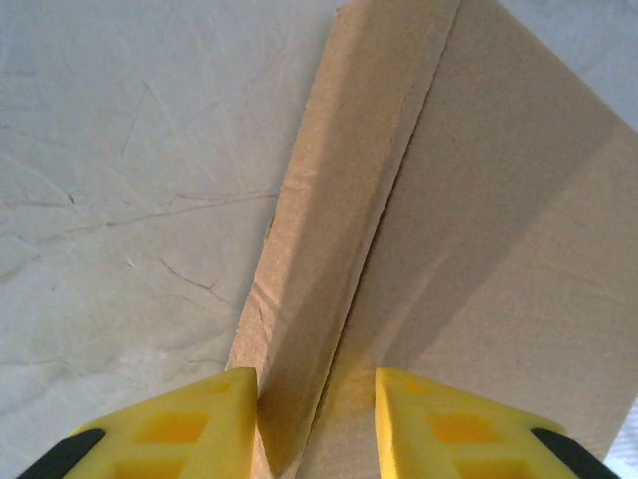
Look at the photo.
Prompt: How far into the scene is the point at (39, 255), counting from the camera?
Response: 85 mm

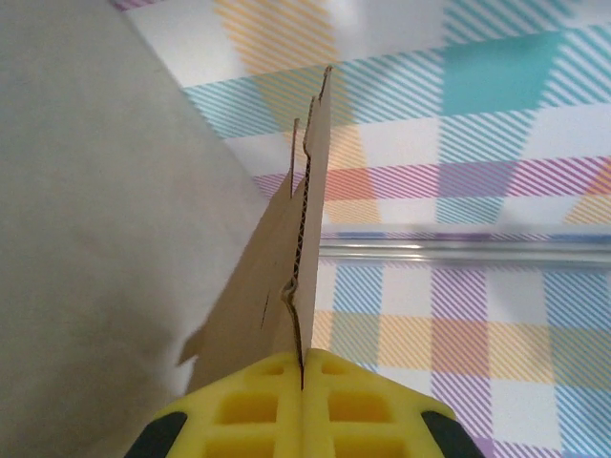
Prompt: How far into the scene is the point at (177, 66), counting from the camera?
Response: 357 mm

